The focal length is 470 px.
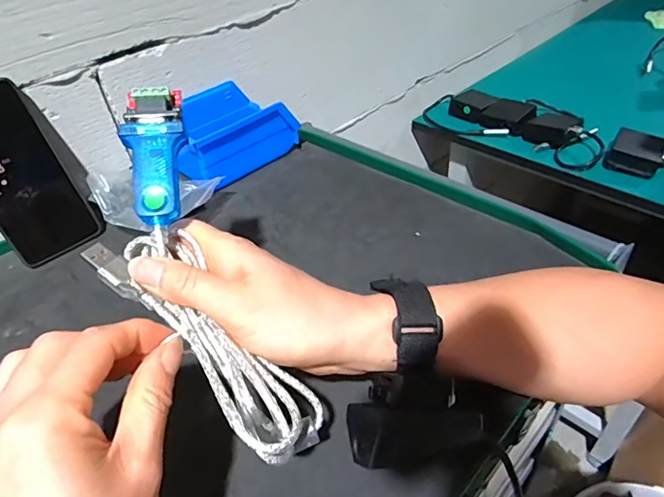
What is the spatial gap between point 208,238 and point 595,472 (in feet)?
3.923

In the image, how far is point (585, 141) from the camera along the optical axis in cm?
76.5

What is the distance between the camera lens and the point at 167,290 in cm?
23.7

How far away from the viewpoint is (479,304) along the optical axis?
269mm

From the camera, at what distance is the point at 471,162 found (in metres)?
0.903

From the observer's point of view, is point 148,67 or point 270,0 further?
point 270,0

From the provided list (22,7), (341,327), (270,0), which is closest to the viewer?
(341,327)

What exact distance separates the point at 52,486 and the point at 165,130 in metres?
0.180

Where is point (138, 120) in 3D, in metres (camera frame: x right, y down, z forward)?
(-0.109, -0.072, 0.264)

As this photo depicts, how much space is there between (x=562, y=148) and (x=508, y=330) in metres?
0.619

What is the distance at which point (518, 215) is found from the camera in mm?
429

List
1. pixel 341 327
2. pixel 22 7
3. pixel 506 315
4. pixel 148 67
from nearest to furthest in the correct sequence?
pixel 341 327 < pixel 506 315 < pixel 22 7 < pixel 148 67

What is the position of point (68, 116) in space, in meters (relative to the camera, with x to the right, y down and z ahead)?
(-0.264, -0.133, 0.472)

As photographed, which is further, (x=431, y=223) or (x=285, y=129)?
(x=285, y=129)

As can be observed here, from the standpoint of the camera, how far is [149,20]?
492 millimetres

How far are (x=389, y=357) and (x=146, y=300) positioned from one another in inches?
5.19

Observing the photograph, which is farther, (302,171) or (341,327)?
(302,171)

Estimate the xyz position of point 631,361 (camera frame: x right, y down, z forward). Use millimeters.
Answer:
(177, 66, 275)

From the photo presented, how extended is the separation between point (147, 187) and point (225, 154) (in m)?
0.268

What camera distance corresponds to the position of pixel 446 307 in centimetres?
26.3

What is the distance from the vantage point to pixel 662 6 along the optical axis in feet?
3.958

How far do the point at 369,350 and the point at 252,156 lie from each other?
0.349 metres

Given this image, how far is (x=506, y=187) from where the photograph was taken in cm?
88.5
